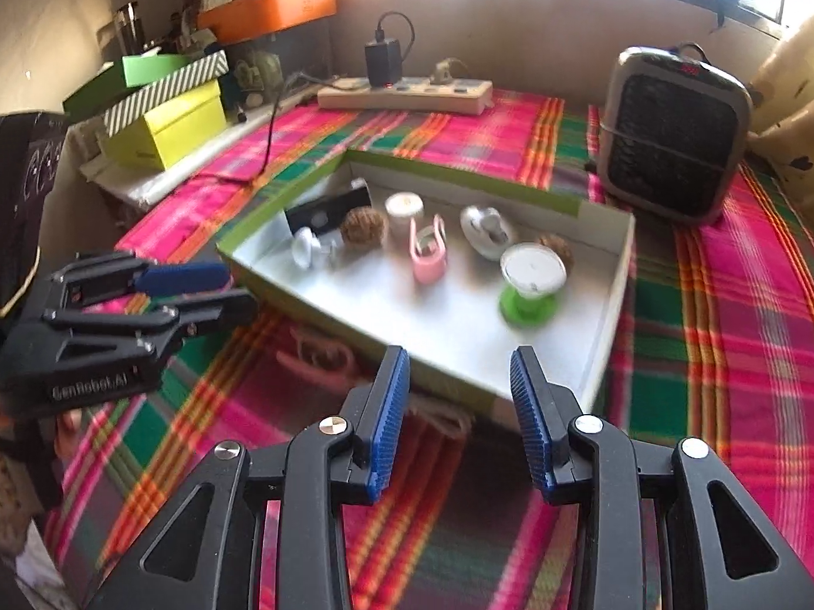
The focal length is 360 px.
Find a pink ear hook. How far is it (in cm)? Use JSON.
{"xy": [428, 244], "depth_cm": 22.8}
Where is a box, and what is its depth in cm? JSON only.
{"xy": [160, 138], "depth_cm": 36.9}
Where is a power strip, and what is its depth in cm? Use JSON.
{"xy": [463, 95], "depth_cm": 41.7}
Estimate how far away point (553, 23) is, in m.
0.45
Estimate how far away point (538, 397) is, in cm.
8.9
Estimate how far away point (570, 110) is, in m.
0.45
